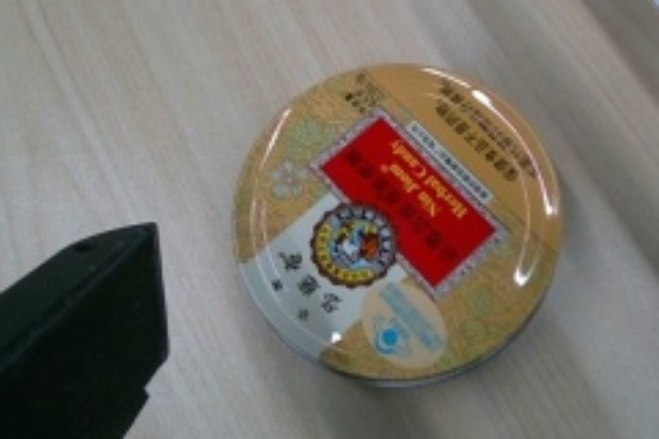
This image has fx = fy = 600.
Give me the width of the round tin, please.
68 millimeters
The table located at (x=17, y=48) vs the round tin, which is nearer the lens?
the round tin
